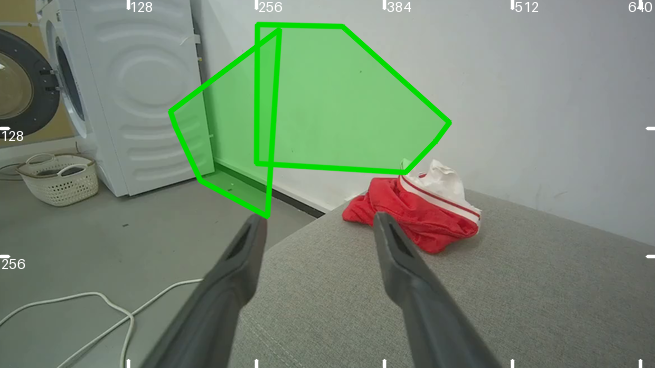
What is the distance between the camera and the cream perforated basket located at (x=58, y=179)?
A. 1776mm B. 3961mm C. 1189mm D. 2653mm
C. 1189mm

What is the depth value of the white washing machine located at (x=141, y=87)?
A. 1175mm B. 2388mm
A. 1175mm

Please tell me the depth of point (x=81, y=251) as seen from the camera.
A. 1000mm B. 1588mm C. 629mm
A. 1000mm

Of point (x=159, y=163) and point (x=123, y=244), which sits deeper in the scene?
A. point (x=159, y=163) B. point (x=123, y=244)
A. point (x=159, y=163)

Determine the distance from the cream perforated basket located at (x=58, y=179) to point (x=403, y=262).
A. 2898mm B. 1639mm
B. 1639mm

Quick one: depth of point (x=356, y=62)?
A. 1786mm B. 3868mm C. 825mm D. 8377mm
C. 825mm

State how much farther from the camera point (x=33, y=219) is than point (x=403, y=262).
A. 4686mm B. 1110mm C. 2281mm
B. 1110mm

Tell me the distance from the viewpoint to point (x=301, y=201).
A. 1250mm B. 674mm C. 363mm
A. 1250mm

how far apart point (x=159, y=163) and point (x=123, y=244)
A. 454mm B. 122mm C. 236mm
A. 454mm

